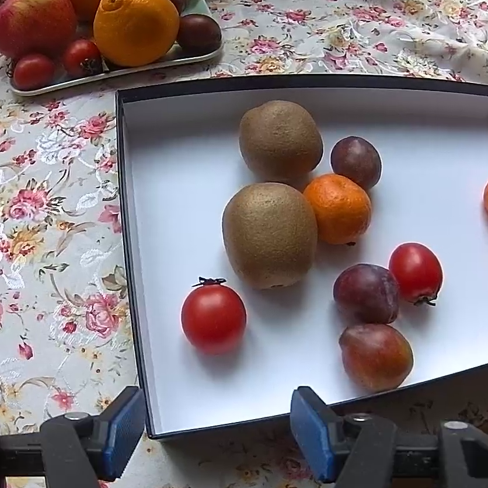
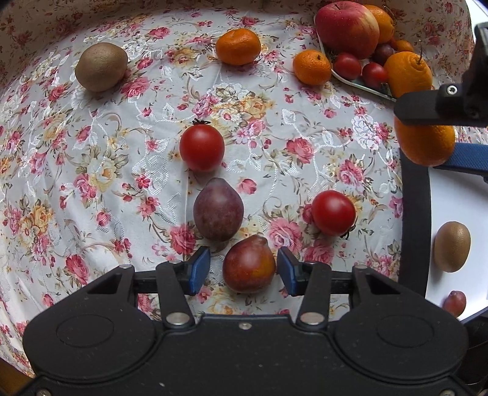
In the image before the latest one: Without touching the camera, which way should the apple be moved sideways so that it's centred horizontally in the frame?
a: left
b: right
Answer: b: right
